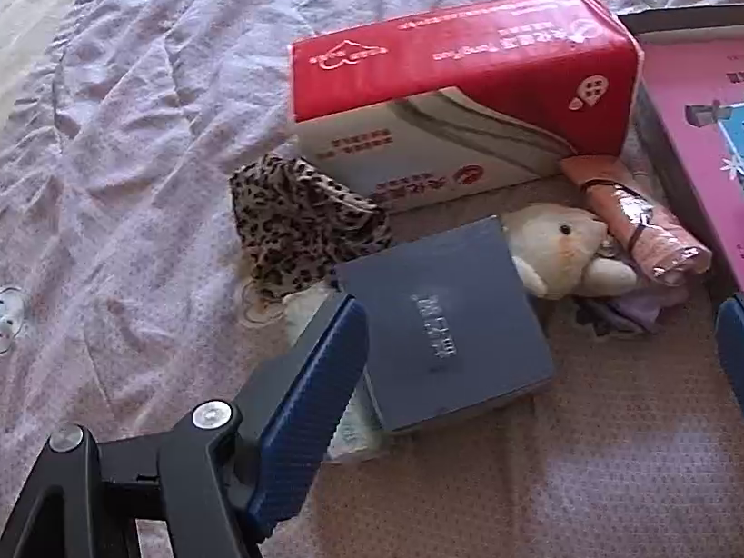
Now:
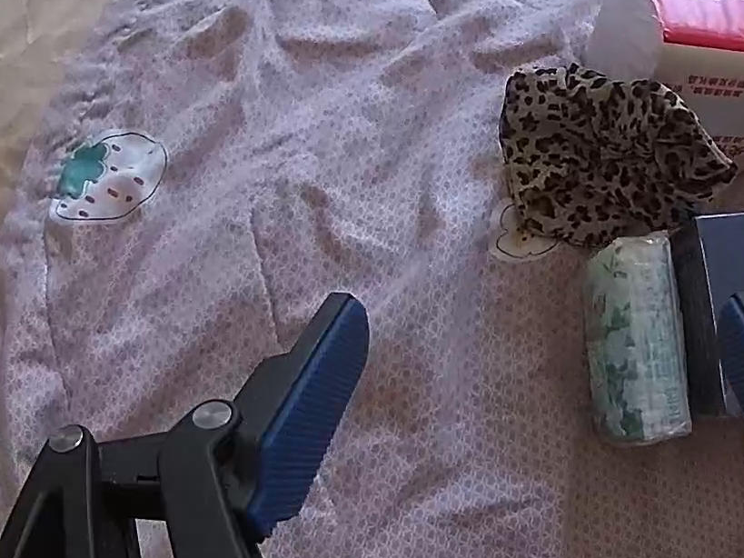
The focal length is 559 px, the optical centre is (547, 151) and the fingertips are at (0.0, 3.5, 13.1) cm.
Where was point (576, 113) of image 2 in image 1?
[273, 196]
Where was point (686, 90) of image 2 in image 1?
[336, 154]
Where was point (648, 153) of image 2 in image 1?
[319, 216]
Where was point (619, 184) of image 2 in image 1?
[323, 245]
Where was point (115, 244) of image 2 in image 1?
[6, 369]
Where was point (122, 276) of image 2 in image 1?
[13, 391]
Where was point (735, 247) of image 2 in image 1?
[377, 282]
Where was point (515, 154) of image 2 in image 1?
[248, 240]
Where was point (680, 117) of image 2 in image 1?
[311, 184]
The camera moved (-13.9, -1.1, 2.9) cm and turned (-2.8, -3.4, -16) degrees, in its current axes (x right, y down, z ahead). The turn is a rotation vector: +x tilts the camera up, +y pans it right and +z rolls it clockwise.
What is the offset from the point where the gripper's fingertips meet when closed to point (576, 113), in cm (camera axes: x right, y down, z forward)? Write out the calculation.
Same point in image 1: (273, 196)
Lens distortion: too large to triangulate
Depth ~ 24.5 cm
Right of the camera = (x - centre x) * depth / focal length = (576 - 547) * 24.5 / 559 = 1.3 cm
Down from the camera = (y - centre y) * depth / focal length = (113 - 151) * 24.5 / 559 = -1.7 cm
From the fingertips = (right, down, depth) - fingertips = (1.3, -1.7, 24.5) - (0.0, 3.5, 13.1) = (1.3, -5.2, 11.4) cm
Between the fingers? no
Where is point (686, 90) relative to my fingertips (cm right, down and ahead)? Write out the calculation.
Same point in image 1: (336, 154)
Lens distortion: small
Without the rotation = (336, 154) rotated by (2.8, 3.4, 16) degrees = (383, 74)
Disparity in x = 383 - 686 = -303 px
Pixels from centre = 383 - 547 = -164 px
Depth = (focal length * move right - pixels from centre * move ahead) / disparity = (559 * (-13.9) - (-164) * 2.9) / (-303) = (-7770.1 - (-475.6)) / (-303) = -7294.5 / (-303) = 24.1 cm
Right of the camera ~ 6.2 cm
Down from the camera ~ -2.7 cm
From the fingertips = (right, down, depth) - fingertips = (6.2, -2.7, 24.1) - (0.0, 3.5, 13.1) = (6.2, -6.2, 11.0) cm
Between the fingers? no
